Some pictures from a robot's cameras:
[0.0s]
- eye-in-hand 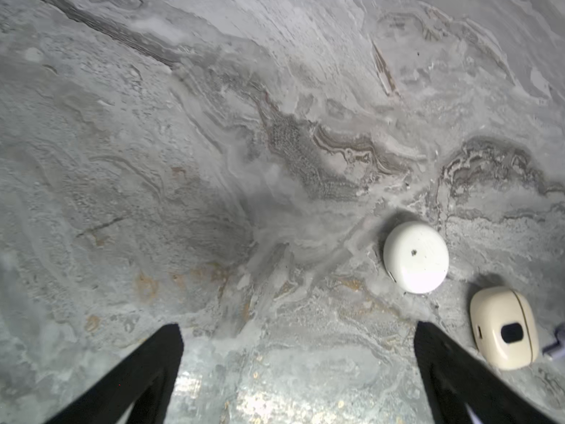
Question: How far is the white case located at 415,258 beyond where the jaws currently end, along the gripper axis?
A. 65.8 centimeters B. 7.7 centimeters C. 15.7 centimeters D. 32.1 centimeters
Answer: B

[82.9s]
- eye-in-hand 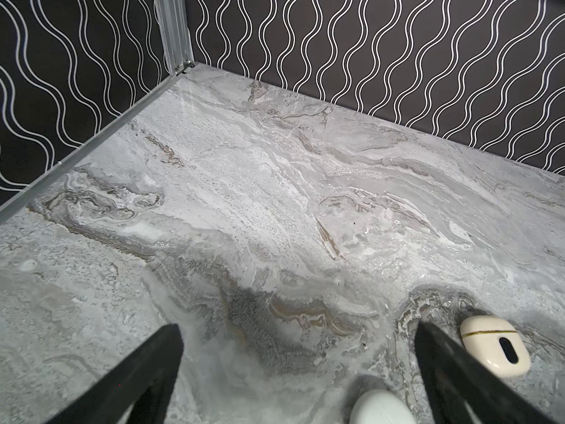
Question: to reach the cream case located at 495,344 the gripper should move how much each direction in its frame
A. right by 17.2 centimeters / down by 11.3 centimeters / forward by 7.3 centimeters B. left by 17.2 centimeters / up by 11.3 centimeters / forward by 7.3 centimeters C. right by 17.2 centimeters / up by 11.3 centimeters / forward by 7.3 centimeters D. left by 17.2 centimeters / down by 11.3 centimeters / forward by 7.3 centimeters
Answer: A

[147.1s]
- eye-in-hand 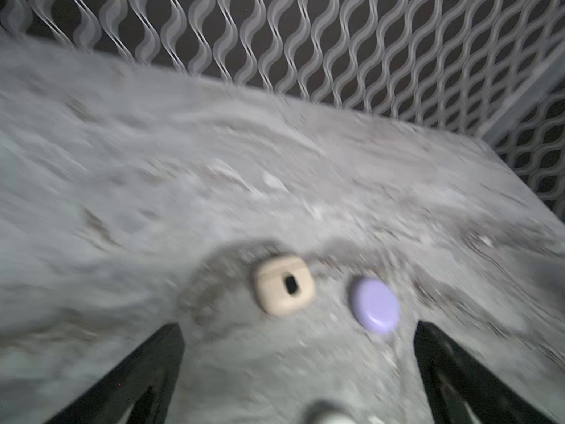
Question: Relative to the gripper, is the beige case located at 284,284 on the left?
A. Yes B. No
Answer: A

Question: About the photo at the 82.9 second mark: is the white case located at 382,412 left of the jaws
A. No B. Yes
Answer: A

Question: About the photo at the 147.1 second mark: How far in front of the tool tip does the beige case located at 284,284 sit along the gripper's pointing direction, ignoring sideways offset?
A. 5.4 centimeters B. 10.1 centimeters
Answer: B

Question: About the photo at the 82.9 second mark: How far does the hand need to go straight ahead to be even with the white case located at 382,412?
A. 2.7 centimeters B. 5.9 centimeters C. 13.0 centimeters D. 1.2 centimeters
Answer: A

